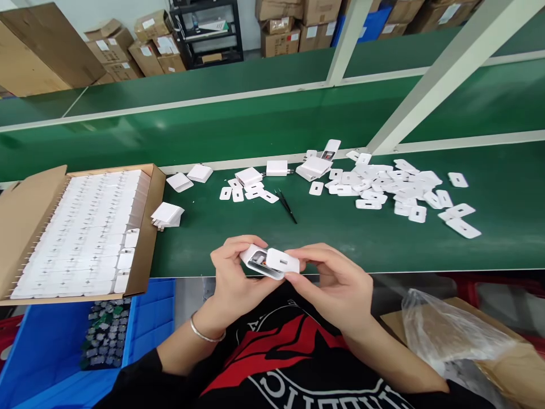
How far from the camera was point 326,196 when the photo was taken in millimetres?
449

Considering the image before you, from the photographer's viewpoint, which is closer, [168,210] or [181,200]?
[168,210]

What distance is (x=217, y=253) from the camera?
0.197 meters

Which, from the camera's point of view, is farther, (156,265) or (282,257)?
(156,265)

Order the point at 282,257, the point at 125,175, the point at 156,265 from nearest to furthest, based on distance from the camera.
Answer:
the point at 282,257 → the point at 156,265 → the point at 125,175

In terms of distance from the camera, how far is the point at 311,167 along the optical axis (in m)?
0.425

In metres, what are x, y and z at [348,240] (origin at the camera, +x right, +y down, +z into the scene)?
(0.150, 0.097, 0.396)

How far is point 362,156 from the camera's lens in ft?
1.655

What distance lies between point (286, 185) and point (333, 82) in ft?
1.882

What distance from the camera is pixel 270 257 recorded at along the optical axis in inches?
7.71

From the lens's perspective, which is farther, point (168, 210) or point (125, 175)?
point (125, 175)

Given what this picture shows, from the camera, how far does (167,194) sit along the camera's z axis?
1.463 ft

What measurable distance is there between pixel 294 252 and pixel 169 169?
47.8 cm

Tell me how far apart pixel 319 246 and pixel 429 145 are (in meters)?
0.524

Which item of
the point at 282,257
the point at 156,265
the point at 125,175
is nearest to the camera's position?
the point at 282,257

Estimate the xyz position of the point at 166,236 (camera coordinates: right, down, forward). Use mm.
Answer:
(-248, 100, 384)

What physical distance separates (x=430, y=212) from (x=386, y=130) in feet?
0.811

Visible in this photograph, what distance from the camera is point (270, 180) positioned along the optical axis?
0.467 meters

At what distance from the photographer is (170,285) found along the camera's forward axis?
926mm

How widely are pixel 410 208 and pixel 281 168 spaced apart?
0.964ft

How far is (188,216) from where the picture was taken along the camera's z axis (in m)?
0.413

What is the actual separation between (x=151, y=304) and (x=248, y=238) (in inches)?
36.57

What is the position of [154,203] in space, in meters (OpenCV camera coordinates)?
(-0.280, -0.004, 0.386)
